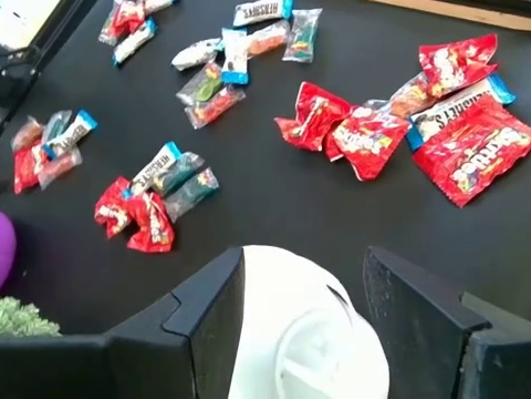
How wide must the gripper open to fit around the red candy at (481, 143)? 8.1 cm
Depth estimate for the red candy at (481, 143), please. 29.9 cm
